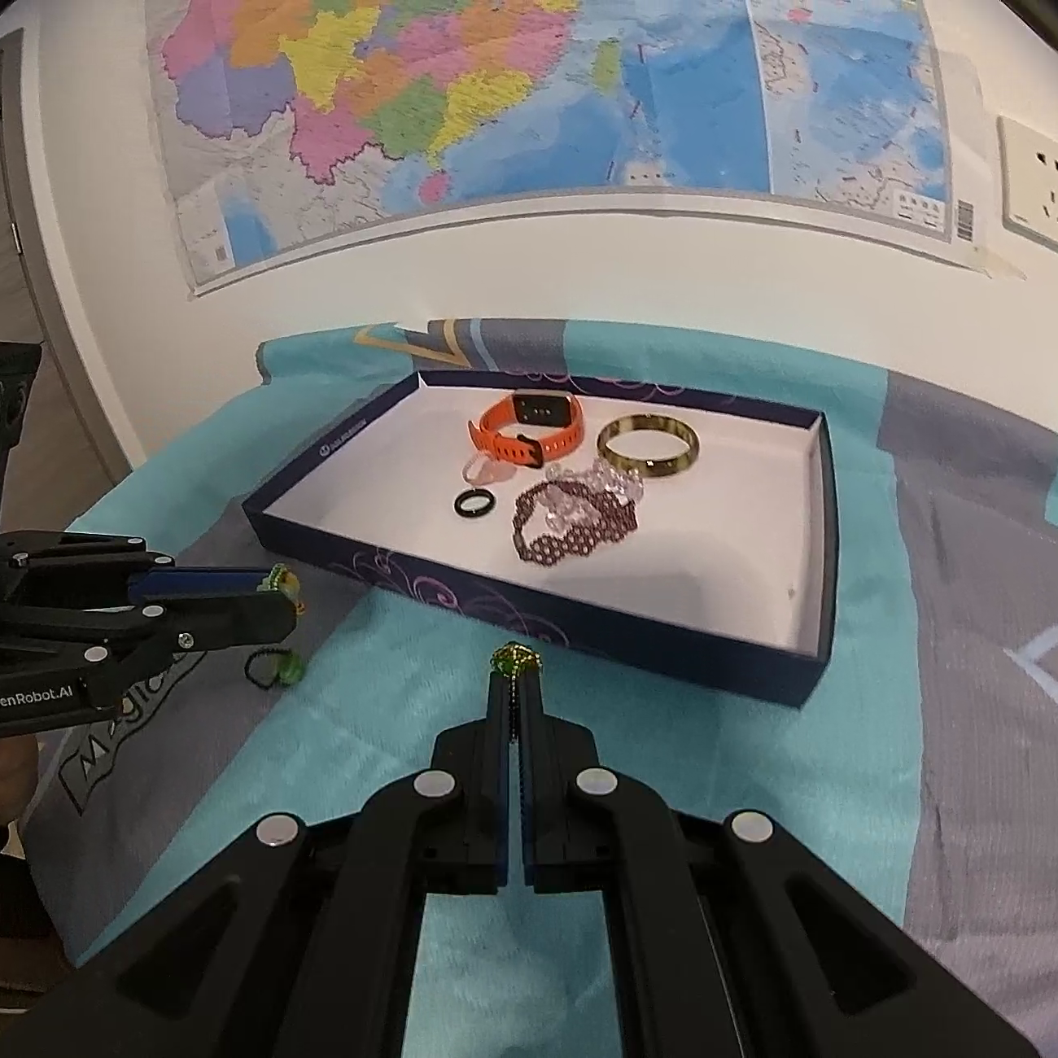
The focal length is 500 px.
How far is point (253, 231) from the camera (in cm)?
46.2
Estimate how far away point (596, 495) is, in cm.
24.5
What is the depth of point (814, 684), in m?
0.14
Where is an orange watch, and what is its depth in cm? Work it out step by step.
Pixel: (530, 409)
Edge pixels: (469, 429), (583, 429)
Size in the image = 583 − 469 = 114 px
Real size ≈ 7.2 cm
Distance = focal length × real size ÷ size in the image = 500 × 7.2 ÷ 114 = 31.6 cm
